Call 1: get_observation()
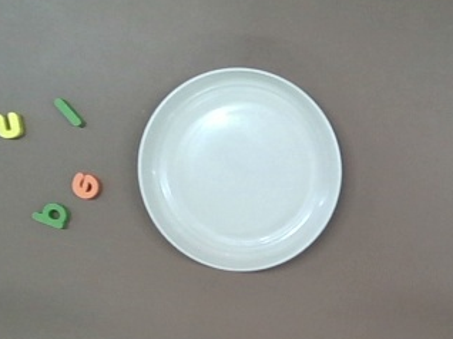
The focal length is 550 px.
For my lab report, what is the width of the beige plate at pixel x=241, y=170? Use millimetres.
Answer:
approximately 200 mm
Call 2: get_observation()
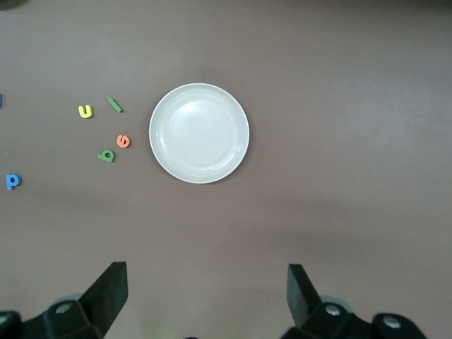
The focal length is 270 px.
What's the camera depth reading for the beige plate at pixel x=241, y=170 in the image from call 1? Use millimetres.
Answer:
approximately 558 mm
